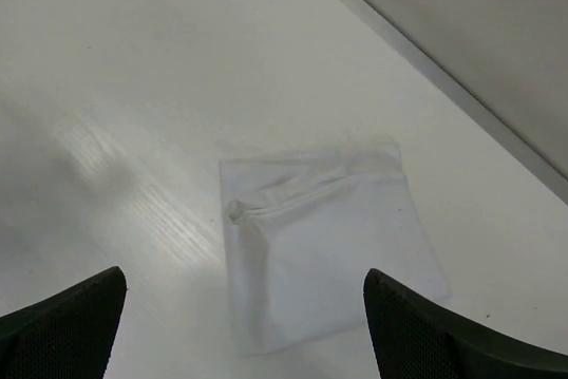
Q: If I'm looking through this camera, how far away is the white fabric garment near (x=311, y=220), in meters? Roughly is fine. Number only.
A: 0.40
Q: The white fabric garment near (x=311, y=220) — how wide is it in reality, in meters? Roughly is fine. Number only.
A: 0.20
